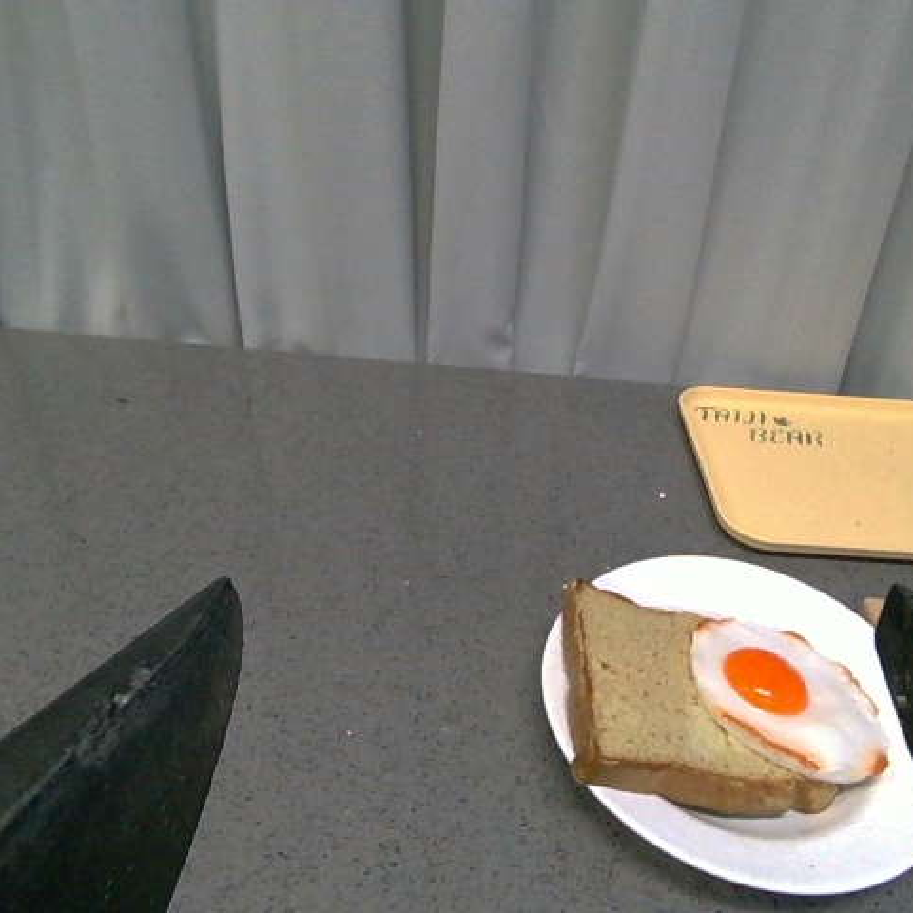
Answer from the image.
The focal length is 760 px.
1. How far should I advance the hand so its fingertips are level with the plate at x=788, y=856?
~11.8 centimeters
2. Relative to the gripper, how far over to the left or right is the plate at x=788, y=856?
right by 12.1 centimeters
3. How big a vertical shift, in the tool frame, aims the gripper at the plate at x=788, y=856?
down by 24.2 centimeters
